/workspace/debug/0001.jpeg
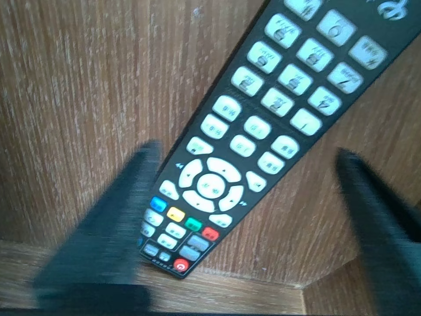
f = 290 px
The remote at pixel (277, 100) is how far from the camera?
107 millimetres
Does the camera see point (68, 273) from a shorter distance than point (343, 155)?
Yes
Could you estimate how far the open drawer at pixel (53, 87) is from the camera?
145 millimetres
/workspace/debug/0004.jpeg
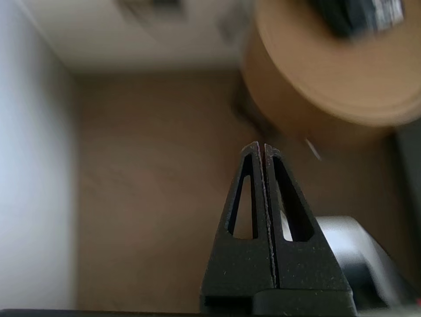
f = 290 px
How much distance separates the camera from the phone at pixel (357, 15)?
484 millimetres
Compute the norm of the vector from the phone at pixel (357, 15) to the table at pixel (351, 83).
117 millimetres
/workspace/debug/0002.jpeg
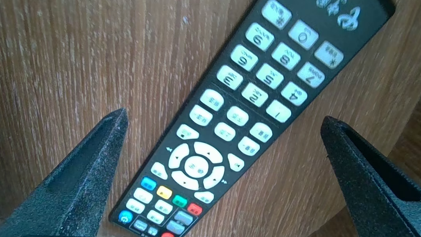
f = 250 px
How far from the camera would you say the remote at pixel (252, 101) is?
118 millimetres
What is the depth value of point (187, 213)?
152 millimetres
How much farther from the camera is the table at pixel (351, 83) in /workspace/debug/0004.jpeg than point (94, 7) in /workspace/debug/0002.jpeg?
381 millimetres
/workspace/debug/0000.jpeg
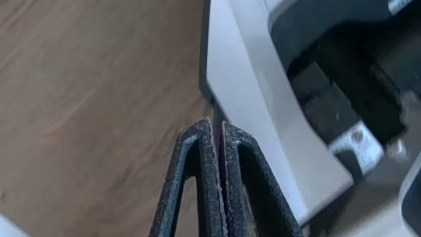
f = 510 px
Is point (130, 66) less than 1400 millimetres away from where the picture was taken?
Yes
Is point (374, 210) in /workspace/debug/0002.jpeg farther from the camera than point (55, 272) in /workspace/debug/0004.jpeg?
No
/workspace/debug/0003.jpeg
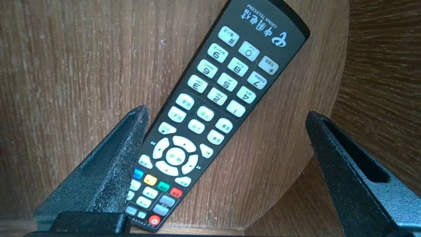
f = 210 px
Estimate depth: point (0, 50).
134 millimetres
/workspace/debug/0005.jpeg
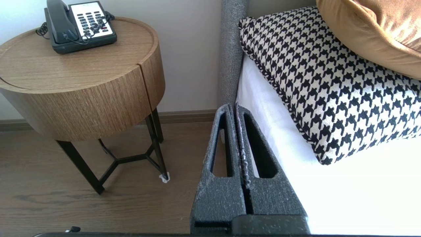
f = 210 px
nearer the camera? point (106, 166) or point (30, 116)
Point (30, 116)
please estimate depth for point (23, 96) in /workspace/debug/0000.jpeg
903 millimetres
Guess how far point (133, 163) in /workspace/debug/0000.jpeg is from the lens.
941 millimetres
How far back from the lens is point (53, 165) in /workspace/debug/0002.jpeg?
164 millimetres
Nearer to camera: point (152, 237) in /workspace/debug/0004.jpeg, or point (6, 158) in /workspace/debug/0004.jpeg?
Point (6, 158) in /workspace/debug/0004.jpeg
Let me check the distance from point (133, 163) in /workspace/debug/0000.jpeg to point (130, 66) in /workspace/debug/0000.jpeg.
185 millimetres
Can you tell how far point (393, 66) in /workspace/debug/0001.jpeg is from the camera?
116 millimetres
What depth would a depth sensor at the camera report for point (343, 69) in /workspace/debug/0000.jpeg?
639 millimetres
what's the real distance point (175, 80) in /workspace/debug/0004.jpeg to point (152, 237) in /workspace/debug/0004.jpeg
634 millimetres
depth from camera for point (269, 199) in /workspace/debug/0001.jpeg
154 millimetres
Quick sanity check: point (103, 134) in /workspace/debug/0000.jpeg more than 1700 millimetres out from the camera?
No
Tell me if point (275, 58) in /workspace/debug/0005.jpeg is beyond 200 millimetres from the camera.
Yes
